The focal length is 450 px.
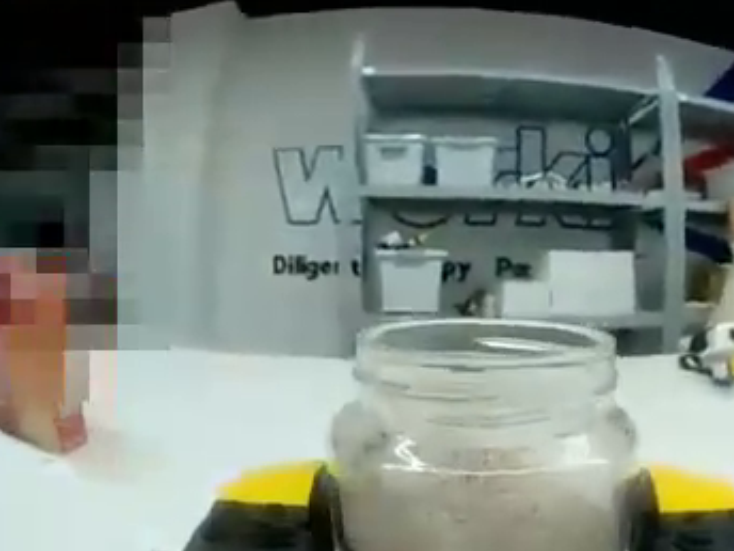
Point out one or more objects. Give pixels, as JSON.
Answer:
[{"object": "clear glass jar", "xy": [487, 432]}]

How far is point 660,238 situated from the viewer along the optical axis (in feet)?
7.242

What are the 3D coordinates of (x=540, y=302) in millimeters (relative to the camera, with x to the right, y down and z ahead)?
(759, 123, 1880)

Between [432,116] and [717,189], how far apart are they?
168.9cm

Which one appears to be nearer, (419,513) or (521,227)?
(419,513)

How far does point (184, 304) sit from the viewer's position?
8.151 ft

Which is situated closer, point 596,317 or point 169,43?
point 596,317

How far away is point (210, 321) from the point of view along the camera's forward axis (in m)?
2.567

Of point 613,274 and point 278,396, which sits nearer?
point 278,396

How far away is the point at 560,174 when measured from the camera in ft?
7.740

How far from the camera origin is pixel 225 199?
8.682 feet

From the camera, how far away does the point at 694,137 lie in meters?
2.099

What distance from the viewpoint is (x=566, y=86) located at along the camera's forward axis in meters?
1.840

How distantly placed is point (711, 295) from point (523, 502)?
92.50 inches

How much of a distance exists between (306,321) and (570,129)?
1.900 metres

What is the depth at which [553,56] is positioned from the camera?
92.83 inches

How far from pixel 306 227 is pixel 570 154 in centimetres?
158.5

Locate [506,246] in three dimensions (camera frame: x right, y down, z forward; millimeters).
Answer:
(765, -158, 2398)
